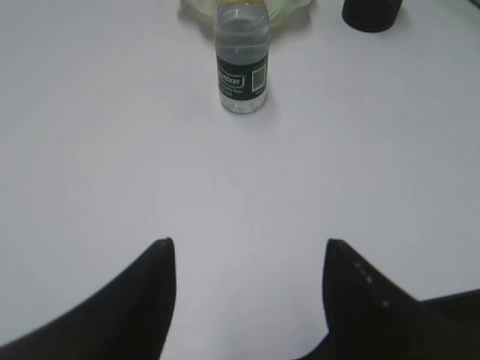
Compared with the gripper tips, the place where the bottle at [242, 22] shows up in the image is higher.
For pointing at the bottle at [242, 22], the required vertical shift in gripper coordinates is up.
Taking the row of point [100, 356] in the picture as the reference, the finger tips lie above it.
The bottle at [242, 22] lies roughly 29.0 cm from the fingertips.
